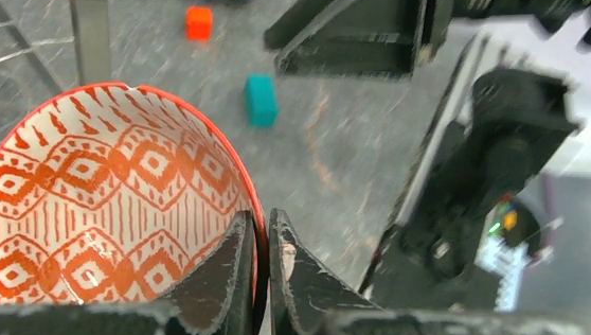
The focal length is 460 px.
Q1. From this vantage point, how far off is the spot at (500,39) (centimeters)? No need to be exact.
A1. 68 cm.

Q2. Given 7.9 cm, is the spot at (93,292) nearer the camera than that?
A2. no

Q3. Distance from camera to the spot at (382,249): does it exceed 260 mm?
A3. yes

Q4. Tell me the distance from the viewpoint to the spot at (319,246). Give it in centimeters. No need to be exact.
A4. Looks like 41 cm.

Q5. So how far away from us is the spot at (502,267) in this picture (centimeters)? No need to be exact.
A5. Estimated at 45 cm.

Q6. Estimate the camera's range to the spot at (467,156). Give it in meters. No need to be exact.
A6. Its depth is about 0.41 m.

